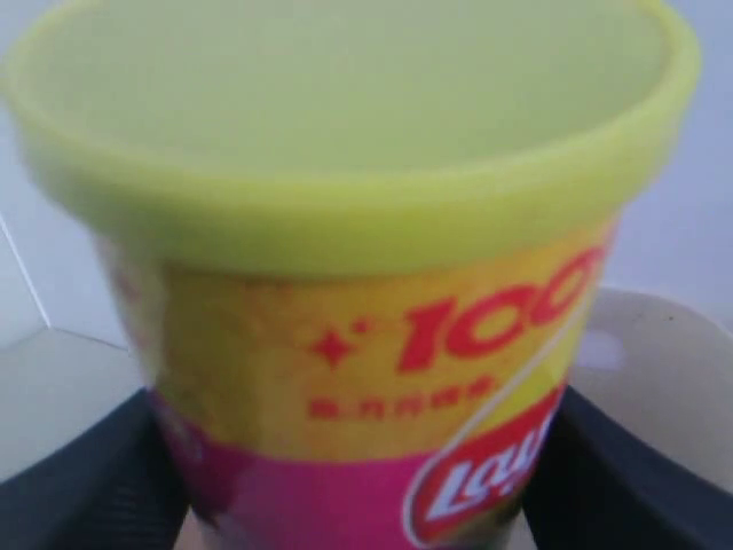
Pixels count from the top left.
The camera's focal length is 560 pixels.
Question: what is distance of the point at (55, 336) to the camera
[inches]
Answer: 27.3 in.

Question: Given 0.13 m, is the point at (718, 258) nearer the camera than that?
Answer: Nope.

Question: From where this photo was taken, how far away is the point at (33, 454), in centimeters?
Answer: 49.6 cm.

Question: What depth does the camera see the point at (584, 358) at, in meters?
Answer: 0.298 m.

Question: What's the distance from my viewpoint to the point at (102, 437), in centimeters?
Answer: 8.0 cm.

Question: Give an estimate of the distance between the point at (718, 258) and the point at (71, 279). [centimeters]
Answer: 59.8 cm.

